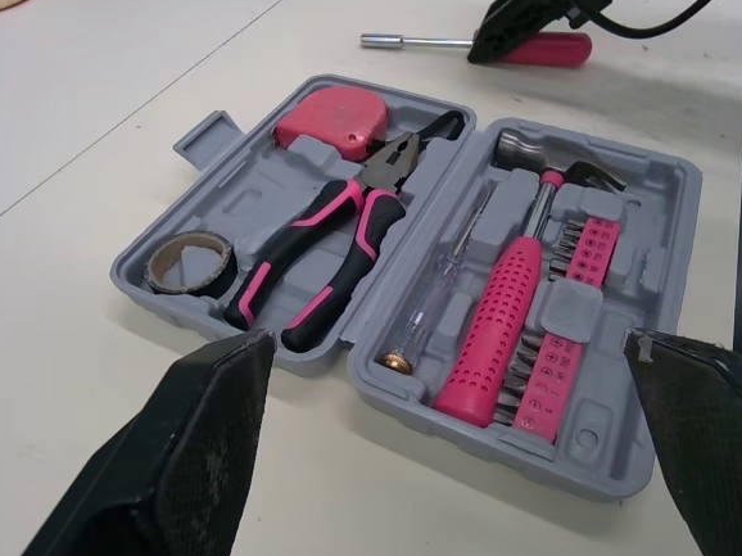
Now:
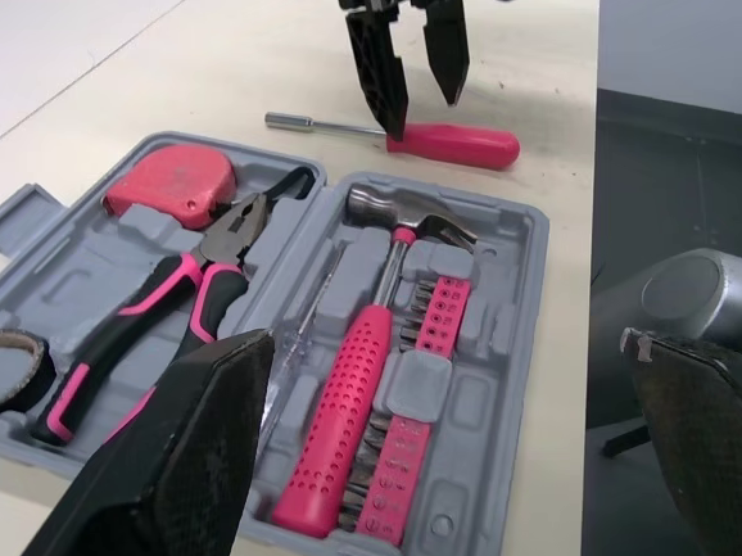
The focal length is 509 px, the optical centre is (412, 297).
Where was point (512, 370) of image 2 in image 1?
[664, 306]
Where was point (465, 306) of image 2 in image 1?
[615, 245]
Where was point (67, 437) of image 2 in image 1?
[250, 322]
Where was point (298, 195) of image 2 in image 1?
[449, 137]
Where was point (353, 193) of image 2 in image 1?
[503, 137]
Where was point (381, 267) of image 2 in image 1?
[531, 205]
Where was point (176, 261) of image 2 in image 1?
[342, 184]
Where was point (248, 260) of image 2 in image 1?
[405, 189]
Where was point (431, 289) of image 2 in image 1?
[580, 228]
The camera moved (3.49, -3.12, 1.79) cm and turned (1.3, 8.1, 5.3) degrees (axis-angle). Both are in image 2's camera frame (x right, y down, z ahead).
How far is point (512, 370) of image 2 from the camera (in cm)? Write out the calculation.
Same point in image 1: (664, 306)
Lens distortion: small
Corrected for the turn = (664, 306) rotated by (-1.3, -8.1, -5.3) degrees = (580, 298)
Disparity in y = 298 − 370 = -72 px
Pixels from centre = 298 − 297 = 1 px
Depth = (focal length × move down − pixels from centre × move ahead) / disparity = (509 × (-3.12) − 1 × 1.79) / (-72) = (-1588.08 − 1.79) / (-72) = -1589.87 / (-72) = 22.1 cm
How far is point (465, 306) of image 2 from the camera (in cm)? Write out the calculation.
Same point in image 1: (615, 245)
Lens distortion: small
Corrected for the turn = (615, 245) rotated by (-1.3, -8.1, -5.3) degrees = (530, 244)
Disparity in x = 530 − 465 = 65 px
Pixels from centre = 530 − 412 = 118 px
Depth = (focal length × move right − pixels from centre × move ahead) / disparity = (509 × 3.49 − 118 × 1.79) / 65 = (1776.41 − 211.22) / 65 = 1565.19 / 65 = 24.1 cm
